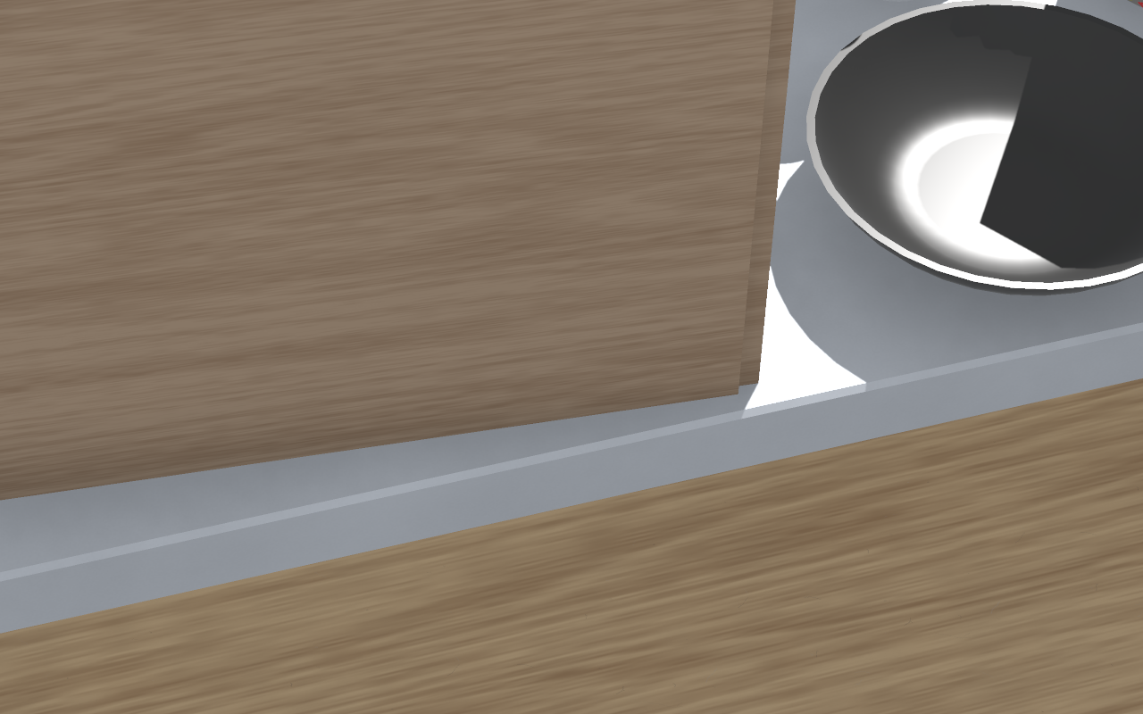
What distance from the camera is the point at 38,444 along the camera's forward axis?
0.851 m

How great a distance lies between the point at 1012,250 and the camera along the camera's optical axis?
3.092 ft

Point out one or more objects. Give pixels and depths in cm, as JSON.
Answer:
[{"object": "bowl", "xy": [990, 144], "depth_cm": 97.8}]

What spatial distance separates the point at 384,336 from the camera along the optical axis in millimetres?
846

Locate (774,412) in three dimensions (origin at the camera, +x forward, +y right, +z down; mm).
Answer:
(899, 67, 18)

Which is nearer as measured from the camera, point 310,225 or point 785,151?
point 310,225

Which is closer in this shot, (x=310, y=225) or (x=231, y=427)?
(x=310, y=225)

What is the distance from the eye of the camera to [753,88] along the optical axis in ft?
2.624

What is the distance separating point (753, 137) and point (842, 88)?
6.33 inches

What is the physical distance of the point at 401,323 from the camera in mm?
844

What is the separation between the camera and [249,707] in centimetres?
167.6

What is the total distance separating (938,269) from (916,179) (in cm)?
7.6

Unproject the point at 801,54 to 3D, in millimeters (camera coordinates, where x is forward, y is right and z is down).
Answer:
(1016, 86, -113)

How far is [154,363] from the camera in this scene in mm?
835

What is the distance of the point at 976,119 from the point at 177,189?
33.3 centimetres

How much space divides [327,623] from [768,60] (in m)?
0.980

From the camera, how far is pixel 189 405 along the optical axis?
0.852m

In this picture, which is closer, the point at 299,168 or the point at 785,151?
the point at 299,168
